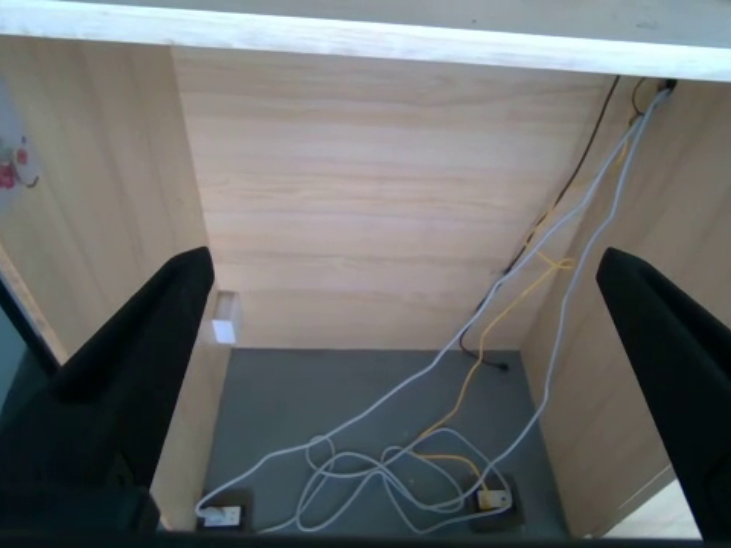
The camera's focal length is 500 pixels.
Assess if pixel x=142, y=198 is at a larger distance from the camera than pixel x=462, y=247. (yes/no)
no

Tell me how far into the scene pixel x=628, y=215 sits, measured from the camera.
82.6cm

Guess how far pixel x=384, y=458 is from the lens.
103.5cm

Is the gap between the camera and pixel x=195, y=503 smaller than 50cm? (yes/no)
no

What's the camera depth reading for pixel x=279, y=26?
26.0cm

